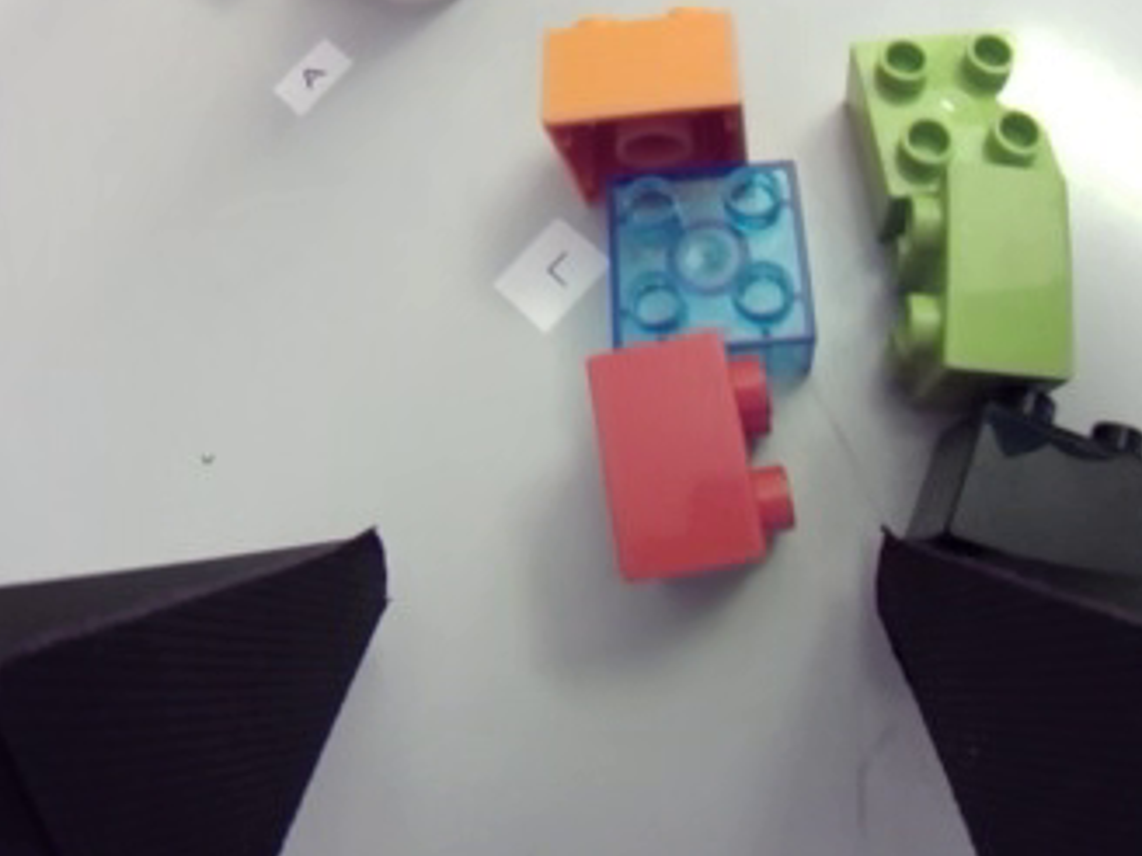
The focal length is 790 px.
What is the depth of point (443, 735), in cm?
12.8
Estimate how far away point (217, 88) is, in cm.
17.8
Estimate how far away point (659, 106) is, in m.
0.116
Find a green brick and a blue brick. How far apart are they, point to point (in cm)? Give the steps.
Green brick: pixel (983, 248), depth ≈ 10.2 cm
Blue brick: pixel (705, 224), depth ≈ 12.4 cm
Offset across the image ≈ 3.8 cm
Depth offset = 12.4 - 10.2 = 2.2 cm
Distance = √(offset across the image² + depth offset²) = √(3.8² + 2.2²) = 4.4 cm
